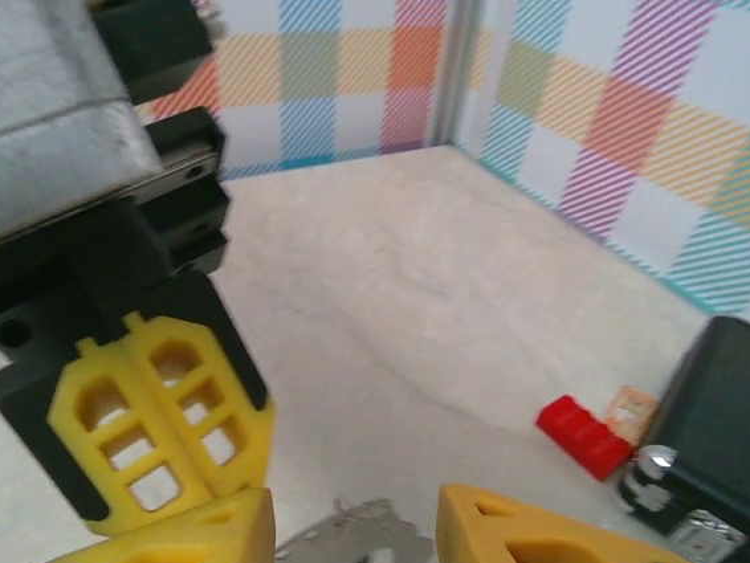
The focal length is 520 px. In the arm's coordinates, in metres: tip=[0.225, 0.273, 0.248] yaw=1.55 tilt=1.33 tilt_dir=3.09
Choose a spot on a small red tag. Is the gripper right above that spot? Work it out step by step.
Small red tag: at (586, 435)
Going straight down, the gripper lands: below the image
Offset right in the image ~ 0.197 m
Offset up in the image ~ 0.193 m
Image right, in the arm's axes = (cos(yaw), sin(yaw)) = (cos(1.55), sin(1.55)) = (0.021, 1.000)
Image up, in the arm's axes = (-sin(yaw), cos(yaw)) = (-1.000, 0.021)
Move = offset right * image right + offset up * image up = 0.197 * (0.021, 1.000) + 0.193 * (-1.000, 0.021) = (-0.189, 0.201) m
Target = tip + move = (0.225, 0.273) + (-0.189, 0.201) = (0.036, 0.474) m
Distance to move = sqrt((-0.189)**2 + 0.201**2) = 0.276 m
Lined up (within 0.02 m)? 0.276 >= 0.02, so no
